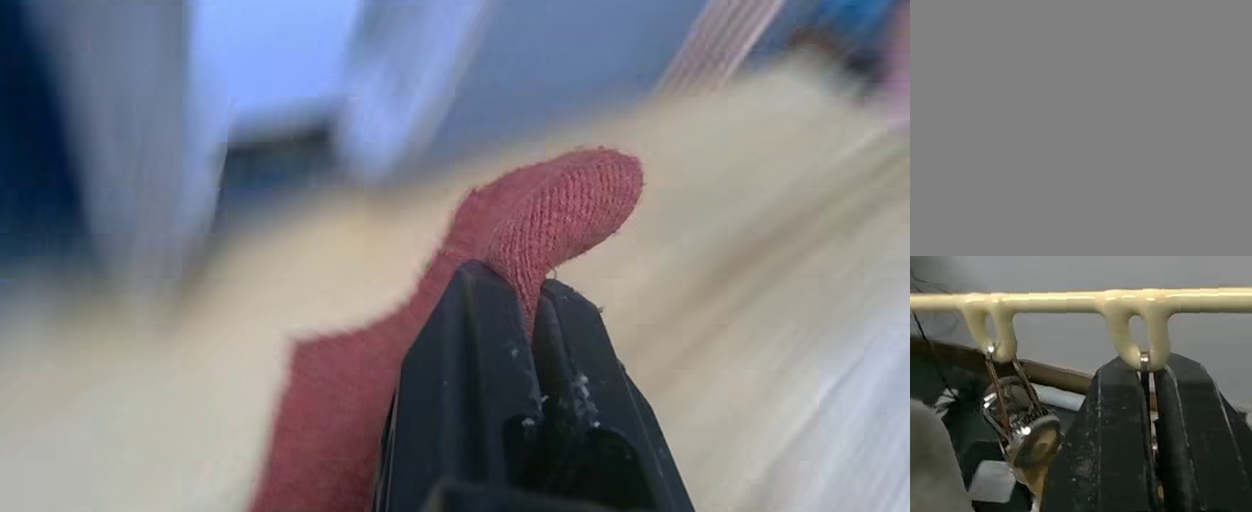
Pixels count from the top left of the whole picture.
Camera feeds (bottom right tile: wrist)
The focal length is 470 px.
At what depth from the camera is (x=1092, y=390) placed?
0.081 meters

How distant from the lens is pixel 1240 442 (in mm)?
70

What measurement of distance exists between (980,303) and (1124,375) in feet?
0.122

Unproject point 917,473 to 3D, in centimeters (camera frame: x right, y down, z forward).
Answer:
(-6.9, 3.7, 20.7)

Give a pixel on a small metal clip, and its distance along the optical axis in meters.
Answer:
(1143, 360), 0.089 meters

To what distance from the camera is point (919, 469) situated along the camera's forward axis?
8.13 inches

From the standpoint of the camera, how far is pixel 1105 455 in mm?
67

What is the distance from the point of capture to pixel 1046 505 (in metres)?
0.065

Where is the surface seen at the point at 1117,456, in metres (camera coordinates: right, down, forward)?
(0.005, 0.010, 0.066)

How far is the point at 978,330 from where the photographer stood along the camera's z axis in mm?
105

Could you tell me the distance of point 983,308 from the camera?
101mm

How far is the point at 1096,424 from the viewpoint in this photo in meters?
0.073
